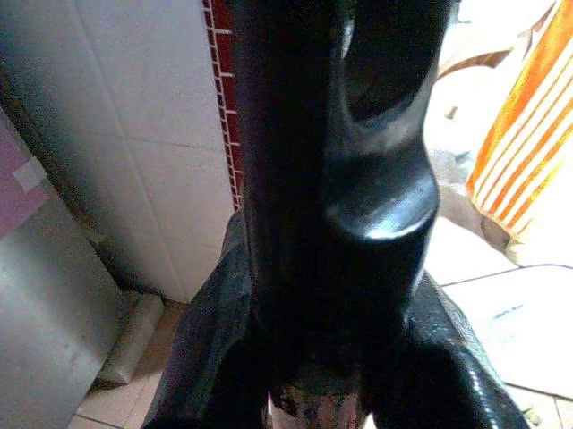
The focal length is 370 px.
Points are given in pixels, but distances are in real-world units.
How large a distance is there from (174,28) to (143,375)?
2.405 ft

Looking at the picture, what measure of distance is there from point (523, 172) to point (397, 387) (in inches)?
41.47

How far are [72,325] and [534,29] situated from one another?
3.801 feet

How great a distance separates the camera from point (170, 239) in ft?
2.493

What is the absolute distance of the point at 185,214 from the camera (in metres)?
0.679

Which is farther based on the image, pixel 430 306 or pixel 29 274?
pixel 29 274

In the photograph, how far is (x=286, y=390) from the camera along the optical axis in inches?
2.57

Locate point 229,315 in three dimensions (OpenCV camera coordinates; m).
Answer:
(-0.010, 0.017, 0.060)

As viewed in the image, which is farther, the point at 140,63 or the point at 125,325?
the point at 125,325

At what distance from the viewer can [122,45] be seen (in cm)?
47.2

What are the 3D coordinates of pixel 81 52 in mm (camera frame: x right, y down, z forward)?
(-287, -222, 501)

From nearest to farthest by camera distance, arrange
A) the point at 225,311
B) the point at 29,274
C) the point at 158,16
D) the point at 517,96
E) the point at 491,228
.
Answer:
the point at 225,311 < the point at 158,16 < the point at 29,274 < the point at 517,96 < the point at 491,228

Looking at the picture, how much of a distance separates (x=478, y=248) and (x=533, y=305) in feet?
0.659

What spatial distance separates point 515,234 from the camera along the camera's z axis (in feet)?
3.253

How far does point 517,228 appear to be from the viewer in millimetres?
979

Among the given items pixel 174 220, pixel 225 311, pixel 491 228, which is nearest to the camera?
pixel 225 311

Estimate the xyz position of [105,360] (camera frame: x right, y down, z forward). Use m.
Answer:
(-0.388, 0.313, 0.767)

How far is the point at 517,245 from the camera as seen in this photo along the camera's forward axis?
3.300 feet

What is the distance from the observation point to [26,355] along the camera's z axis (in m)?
0.567

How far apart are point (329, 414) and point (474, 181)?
113.0cm

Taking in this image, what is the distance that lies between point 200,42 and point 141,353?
0.706 metres

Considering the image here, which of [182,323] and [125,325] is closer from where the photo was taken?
[182,323]

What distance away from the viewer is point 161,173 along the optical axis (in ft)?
2.040
